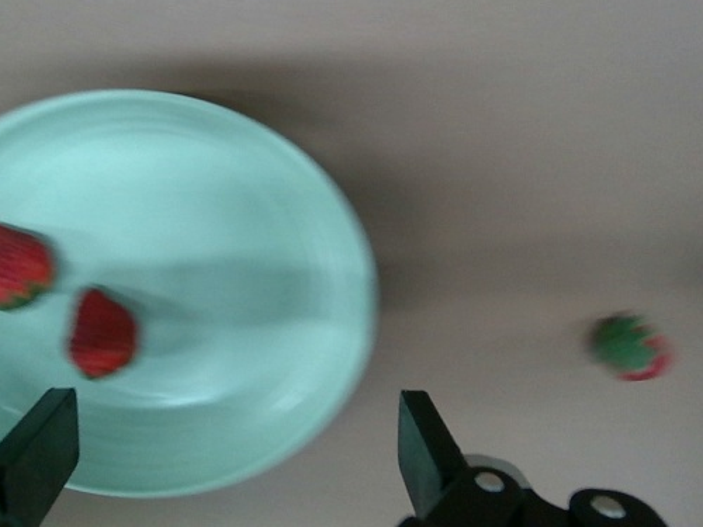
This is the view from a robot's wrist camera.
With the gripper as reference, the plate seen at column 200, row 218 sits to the left.
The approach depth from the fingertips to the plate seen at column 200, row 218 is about 8.3 centimeters.
